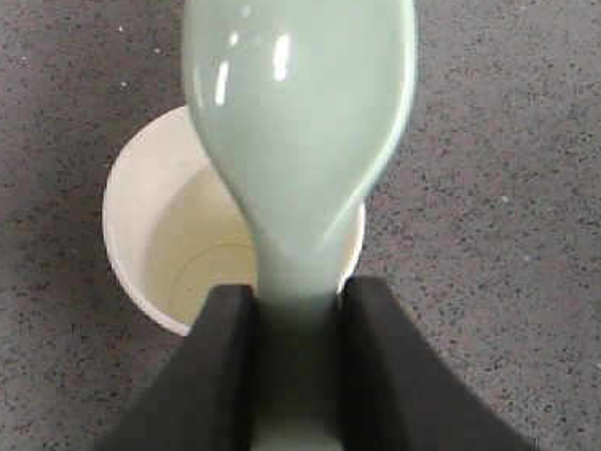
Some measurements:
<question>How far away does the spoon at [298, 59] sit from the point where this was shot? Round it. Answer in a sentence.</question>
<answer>The range from the camera to the spoon at [298, 59] is 11 centimeters.</answer>
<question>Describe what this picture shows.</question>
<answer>A gripper with dark fingers holds a pale green, spoon-like utensil above an empty off-white cup on a grey surface.</answer>
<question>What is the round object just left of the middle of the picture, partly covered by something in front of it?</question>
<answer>An off-white cup</answer>
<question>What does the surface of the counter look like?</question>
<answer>It is grey with many small dark and light speckles.</answer>
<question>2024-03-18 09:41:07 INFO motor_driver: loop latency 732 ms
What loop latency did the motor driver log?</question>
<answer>The motor driver logged a loop latency of 732 ms.</answer>
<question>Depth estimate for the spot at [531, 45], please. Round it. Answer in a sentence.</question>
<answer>The camera's distance to the spot at [531, 45] comes out to 45 centimeters.</answer>
